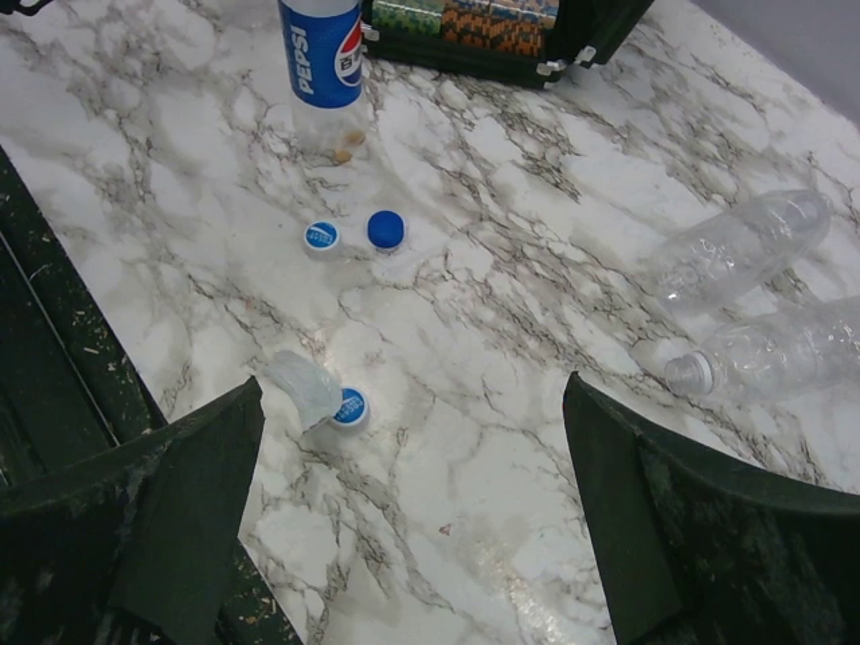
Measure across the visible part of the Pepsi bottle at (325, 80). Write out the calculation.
True size ≈ 5.1 cm
Edges: (291, 82), (360, 78)
Apparent size = √((360 − 291)² + (82 − 78)²) = 69 px
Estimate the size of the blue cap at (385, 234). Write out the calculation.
True size ≈ 3.1 cm
Edges: (385, 211), (385, 249)
Apparent size = 249 − 211 = 38 px
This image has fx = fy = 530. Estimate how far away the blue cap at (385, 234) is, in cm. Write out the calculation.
Depth = focal length × true size ÷ apparent size = 530 × 3.1 ÷ 38 = 43.2 cm
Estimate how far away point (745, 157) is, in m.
0.52
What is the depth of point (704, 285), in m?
0.40
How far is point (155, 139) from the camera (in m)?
0.47
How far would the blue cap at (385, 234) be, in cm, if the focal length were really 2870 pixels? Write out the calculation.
Depth = focal length × true size ÷ apparent size = 2870 × 3.1 ÷ 38 = 234.1 cm
